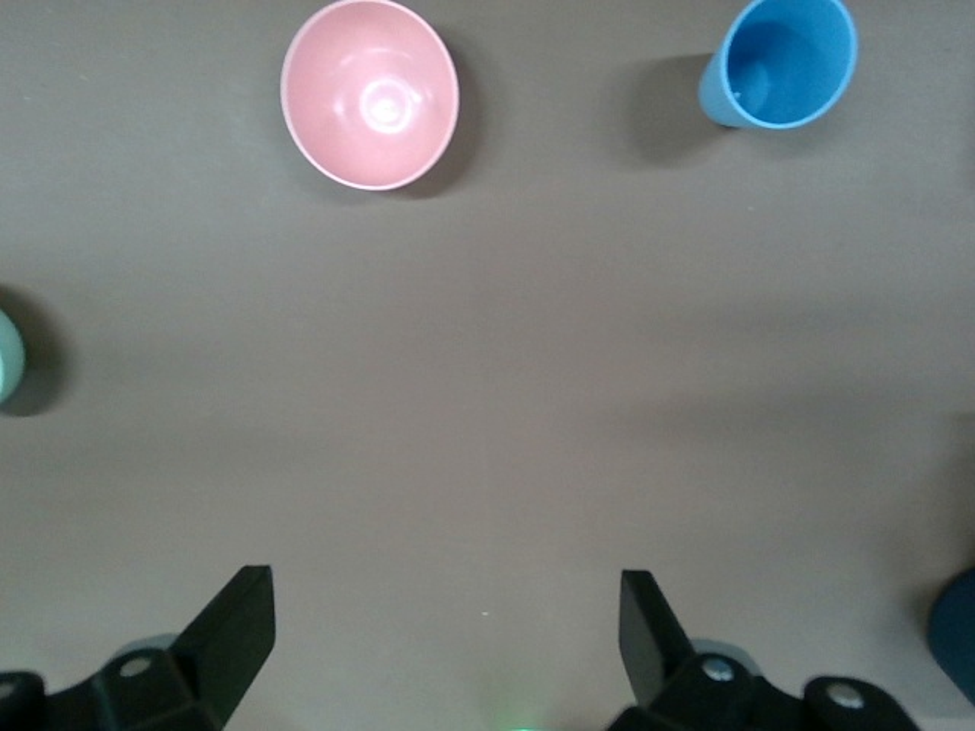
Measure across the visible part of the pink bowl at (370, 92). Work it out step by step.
True size ≈ 13.6 cm
Edges: (282, 95), (459, 95)
Size in the image = 459 − 282 = 177 px
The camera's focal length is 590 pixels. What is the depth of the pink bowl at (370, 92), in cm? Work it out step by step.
Depth = focal length × true size ÷ size in the image = 590 × 13.6 ÷ 177 = 45.3 cm
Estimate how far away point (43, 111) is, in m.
0.512
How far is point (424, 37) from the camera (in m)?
0.439
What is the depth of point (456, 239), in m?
0.520
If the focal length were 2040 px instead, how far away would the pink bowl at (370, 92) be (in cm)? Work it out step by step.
Depth = focal length × true size ÷ size in the image = 2040 × 13.6 ÷ 177 = 156.7 cm
